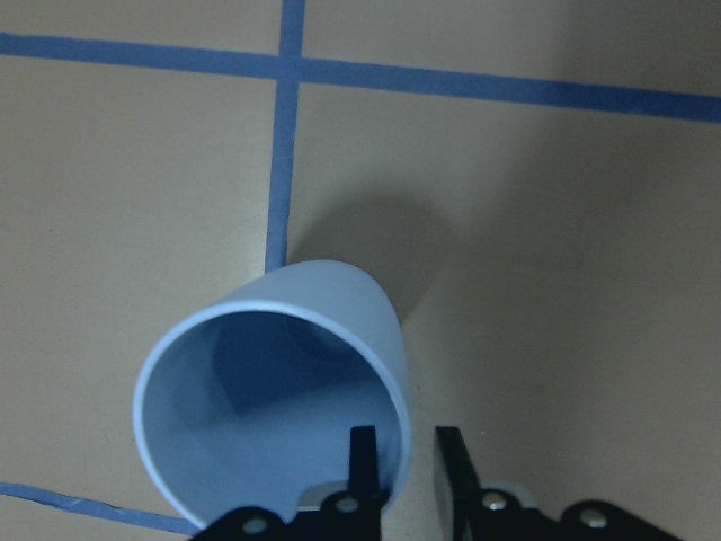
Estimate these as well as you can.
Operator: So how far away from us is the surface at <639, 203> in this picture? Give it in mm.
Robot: Somewhere near 217 mm.
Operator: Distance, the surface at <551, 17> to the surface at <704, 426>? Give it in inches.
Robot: It's about 7.5 in.
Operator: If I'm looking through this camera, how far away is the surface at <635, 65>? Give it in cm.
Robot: 20.5 cm or so.
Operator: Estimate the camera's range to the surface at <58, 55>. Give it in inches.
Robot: Roughly 9.3 in.
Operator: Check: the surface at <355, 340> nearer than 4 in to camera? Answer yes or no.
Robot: no
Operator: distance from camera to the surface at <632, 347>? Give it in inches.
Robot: Roughly 9.1 in.
